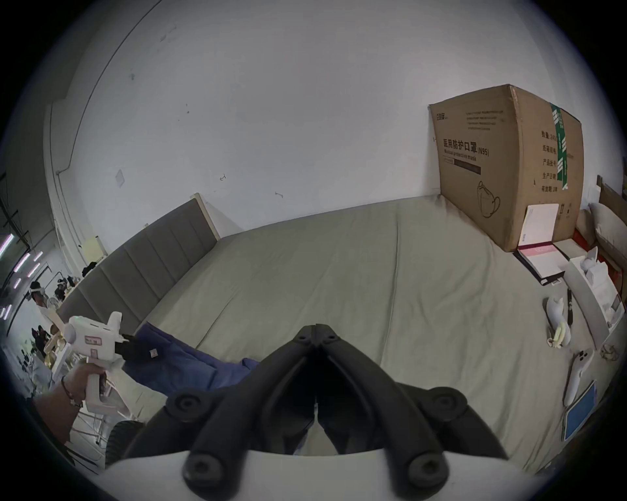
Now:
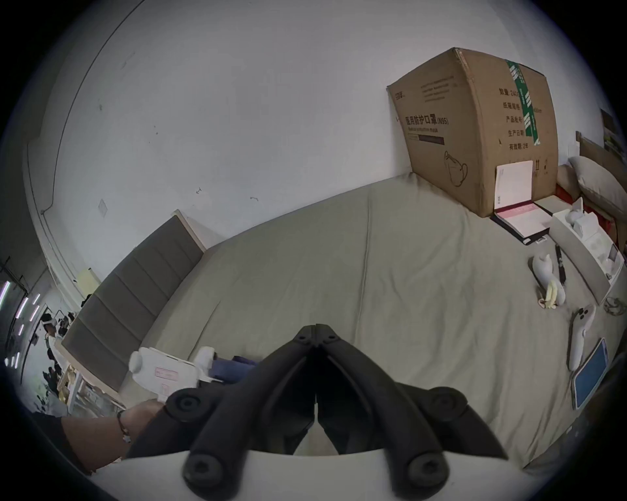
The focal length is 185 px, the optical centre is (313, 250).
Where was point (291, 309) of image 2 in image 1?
[314, 318]
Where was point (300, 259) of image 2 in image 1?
[325, 266]
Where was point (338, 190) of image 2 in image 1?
[365, 200]
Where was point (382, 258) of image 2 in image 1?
[411, 279]
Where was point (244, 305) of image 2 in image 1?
[262, 305]
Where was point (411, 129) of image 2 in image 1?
[447, 152]
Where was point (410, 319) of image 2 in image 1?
[435, 345]
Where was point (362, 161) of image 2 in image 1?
[394, 175]
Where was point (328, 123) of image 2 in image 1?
[366, 131]
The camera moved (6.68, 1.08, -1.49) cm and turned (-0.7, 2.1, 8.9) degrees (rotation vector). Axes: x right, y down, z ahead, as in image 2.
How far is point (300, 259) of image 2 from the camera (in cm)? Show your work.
In image 1: (325, 266)
Lens distortion: small
With the camera's turn undone = (325, 266) rotated by (0.7, -2.1, -8.9) degrees = (320, 262)
Shift in x = 320 - 300 = 20 px
Pixels from centre = 320 - 313 = 7 px
Depth = (focal length × move right - pixels from centre × move ahead) / shift = (185 × 6.68 - 7 × (-1.49)) / 20 = (1235.8 - (-10.43)) / 20 = 1246.23 / 20 = 62.3 cm
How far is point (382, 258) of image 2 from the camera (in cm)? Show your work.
In image 1: (411, 279)
Lens distortion: too large to triangulate
Estimated depth ≈ 45.9 cm
